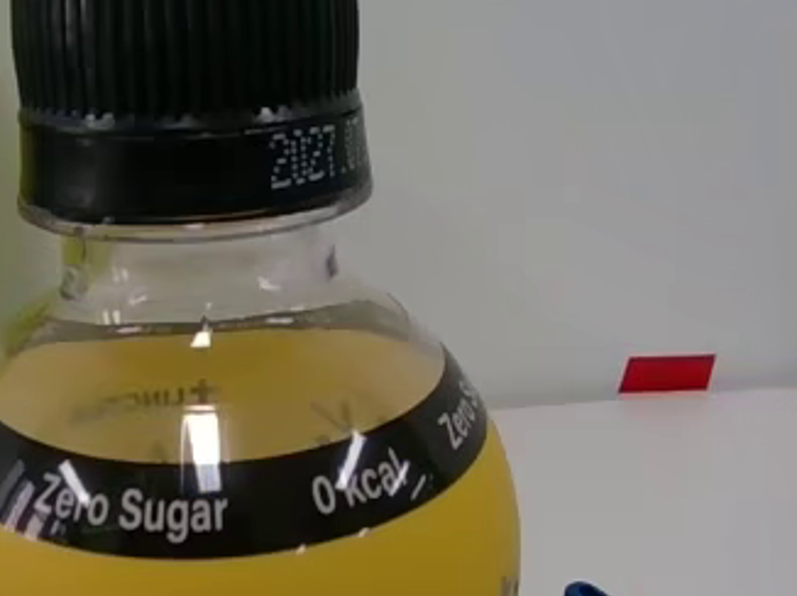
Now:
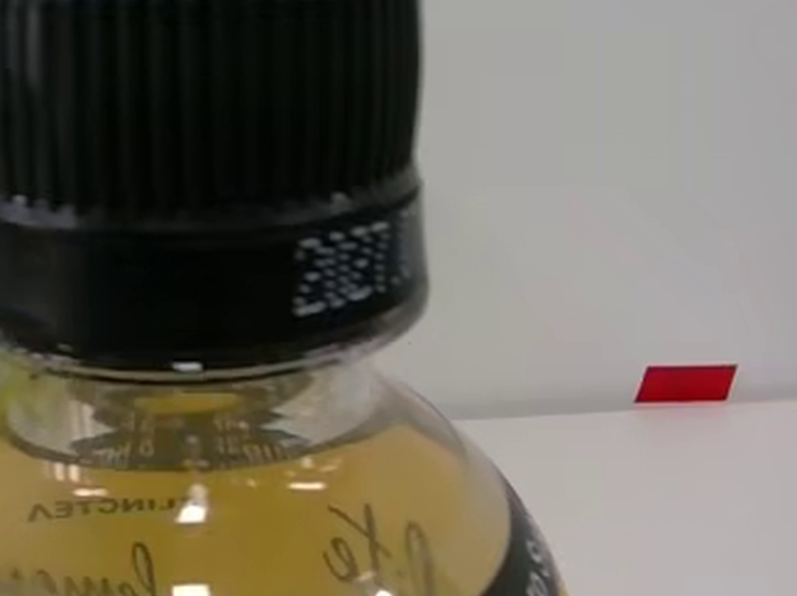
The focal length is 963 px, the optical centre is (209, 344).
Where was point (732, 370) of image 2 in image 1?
[711, 359]
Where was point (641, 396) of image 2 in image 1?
[624, 387]
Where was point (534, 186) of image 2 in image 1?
[513, 186]
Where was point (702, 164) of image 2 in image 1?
[674, 162]
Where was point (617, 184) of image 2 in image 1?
[592, 182]
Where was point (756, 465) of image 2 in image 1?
[733, 447]
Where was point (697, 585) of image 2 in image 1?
[674, 556]
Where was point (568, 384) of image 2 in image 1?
[552, 376]
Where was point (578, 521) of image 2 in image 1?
[561, 501]
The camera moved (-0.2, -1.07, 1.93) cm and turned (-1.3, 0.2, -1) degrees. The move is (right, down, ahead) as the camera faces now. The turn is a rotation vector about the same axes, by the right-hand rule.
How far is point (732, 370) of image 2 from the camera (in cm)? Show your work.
Match in image 1: (711, 359)
Lens distortion: small
Corrected for the turn = (711, 359) rotated by (1.3, -0.2, 1) degrees = (706, 346)
Parallax in x = 706 - 732 = -26 px
Pixels from centre = 706 - 209 = 497 px
Depth = (focal length * move right - pixels from centre * move ahead) / parallax = (963 * (-0.2) - 497 * 1.93) / (-26) = (-192.6 - 959.21) / (-26) = -1151.81 / (-26) = 44.3 cm
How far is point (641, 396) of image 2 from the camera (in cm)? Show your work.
Match in image 1: (624, 387)
Lens distortion: small
Corrected for the turn = (624, 387) rotated by (1.3, -0.2, 1) degrees = (619, 372)
Parallax in y = 372 - 396 = -24 px
Pixels from centre = 372 - 344 = 28 px
Depth = (focal length * move down - pixels from centre * move ahead) / parallax = (963 * (-1.07) - 28 * 1.93) / (-24) = (-1030.41 - 54.04) / (-24) = -1084.45 / (-24) = 45.2 cm
